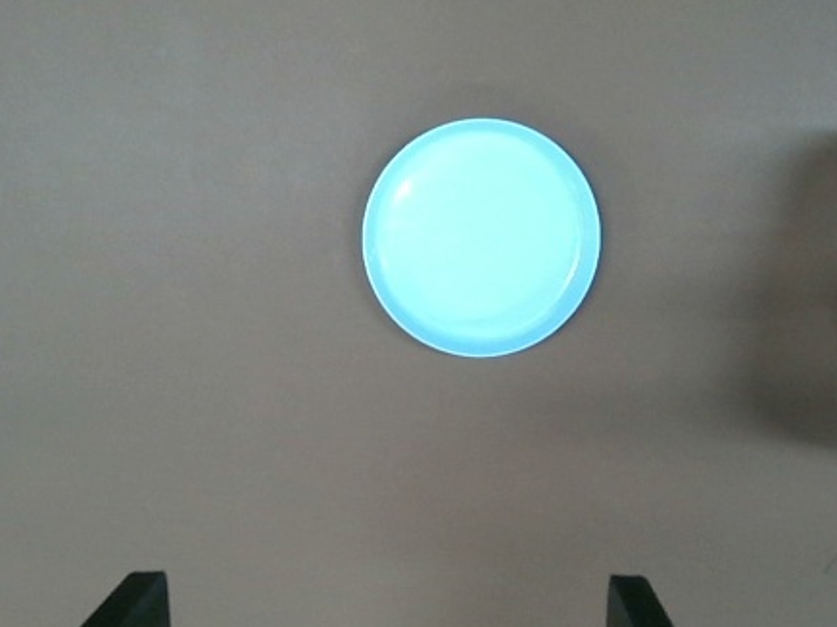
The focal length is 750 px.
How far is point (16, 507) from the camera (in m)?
0.650
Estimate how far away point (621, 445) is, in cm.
62.4
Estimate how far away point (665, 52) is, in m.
0.570
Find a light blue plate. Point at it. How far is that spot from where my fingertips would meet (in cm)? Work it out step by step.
Where the fingertips would meet: pixel (387, 617), depth ≈ 16.4 cm
Light blue plate: pixel (480, 217), depth ≈ 58.7 cm
Forward = object depth − fingertip depth = 58.7 − 16.4 = 42.3 cm
Right of the fingertips ≈ 4.7 cm
Down from the fingertips ≈ -15.6 cm
Straight-line distance = √(forward² + right² + down²) = √(42.3² + 4.7² + (-15.6)²) = 45.3 cm
